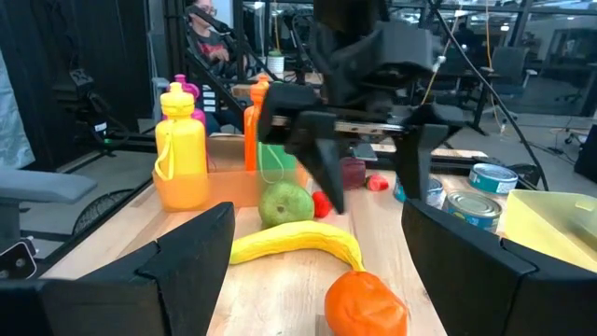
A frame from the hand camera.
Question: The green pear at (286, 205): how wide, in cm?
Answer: 7.5 centimetres

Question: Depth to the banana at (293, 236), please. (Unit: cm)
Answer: 39.5 centimetres

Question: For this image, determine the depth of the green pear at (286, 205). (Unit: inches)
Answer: 16.6 inches

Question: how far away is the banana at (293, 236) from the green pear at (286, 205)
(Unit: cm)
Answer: 4.5 centimetres

